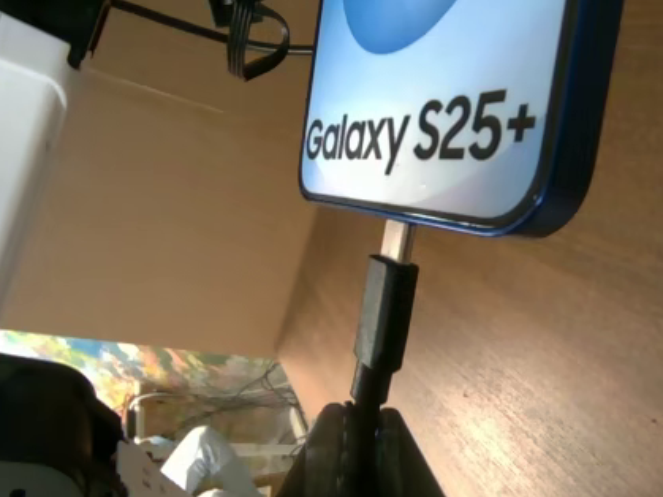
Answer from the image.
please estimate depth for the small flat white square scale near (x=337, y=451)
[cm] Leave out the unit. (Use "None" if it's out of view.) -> None
Range to the spot at pixel (x=276, y=228) (cm)? Leave out the unit. -> 87.0
The spot at pixel (x=75, y=56) is it farther from camera than the spot at pixel (x=659, y=170)? -> No.
What's the spatial distance between the phone near (x=454, y=68) and the spot at pixel (x=64, y=415) (cm)? Leave out the unit. (Use "None" if it's out of view.) -> 29.1
Which is farther away in this picture, the scale near (x=358, y=174) or the spot at pixel (x=125, y=391)? (Use "None" if it's out of view.) -> None
